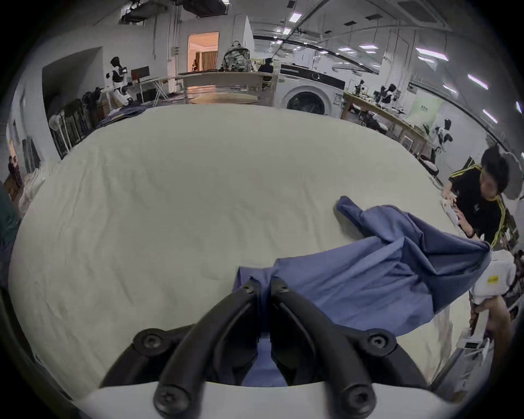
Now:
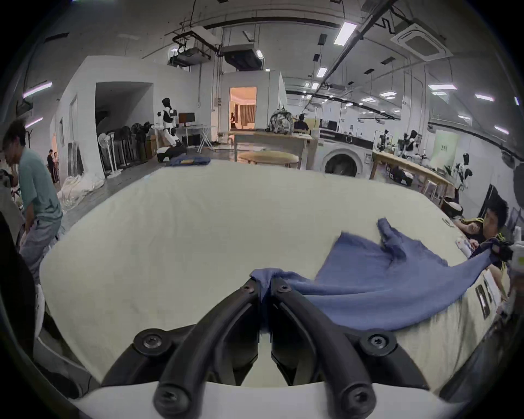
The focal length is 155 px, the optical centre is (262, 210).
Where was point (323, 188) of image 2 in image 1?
[275, 121]
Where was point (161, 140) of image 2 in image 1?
[113, 102]
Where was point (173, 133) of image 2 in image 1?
[124, 92]
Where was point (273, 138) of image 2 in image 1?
[227, 76]
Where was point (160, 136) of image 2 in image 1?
[112, 99]
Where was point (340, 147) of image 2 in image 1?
[305, 85]
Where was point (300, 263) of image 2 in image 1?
[205, 228]
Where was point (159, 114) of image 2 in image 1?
[107, 75]
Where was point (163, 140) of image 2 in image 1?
[115, 101]
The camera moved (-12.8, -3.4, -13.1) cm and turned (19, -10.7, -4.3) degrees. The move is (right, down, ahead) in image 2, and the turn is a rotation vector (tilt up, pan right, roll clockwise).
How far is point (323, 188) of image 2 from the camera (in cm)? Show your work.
Match in image 1: (275, 121)
Lens distortion: too large to triangulate
Estimated depth ≈ 70.6 cm
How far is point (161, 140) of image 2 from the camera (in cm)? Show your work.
Match in image 1: (113, 102)
Lens distortion: too large to triangulate
Estimated depth ≈ 375.3 cm
